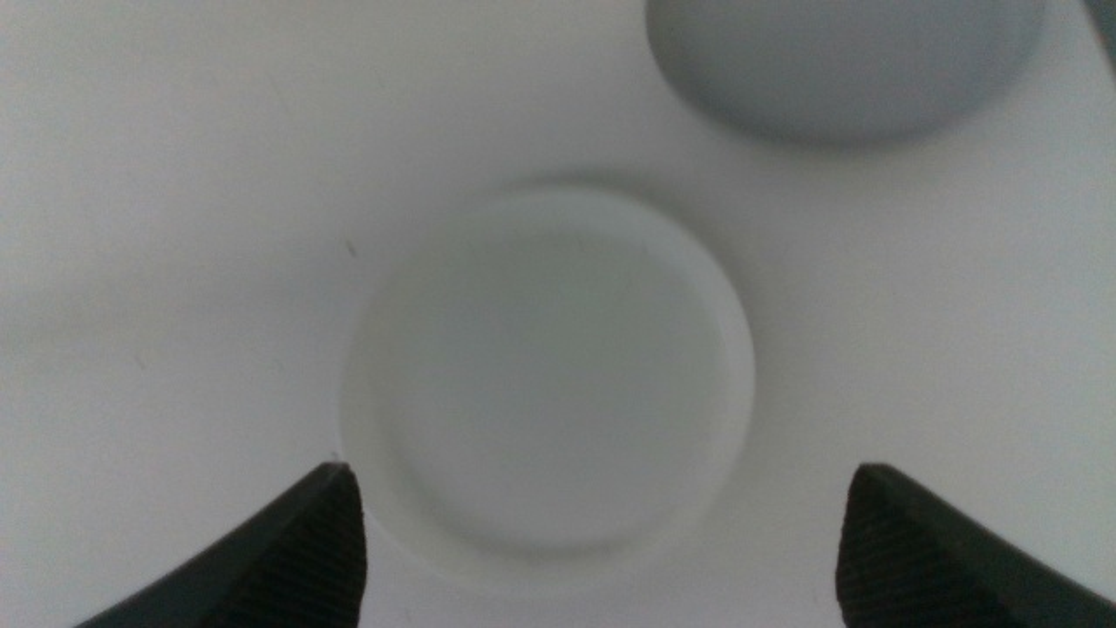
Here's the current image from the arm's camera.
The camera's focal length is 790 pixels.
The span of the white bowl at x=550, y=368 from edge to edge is 18.3 centimeters.
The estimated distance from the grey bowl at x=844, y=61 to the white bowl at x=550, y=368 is 20.6 centimeters.
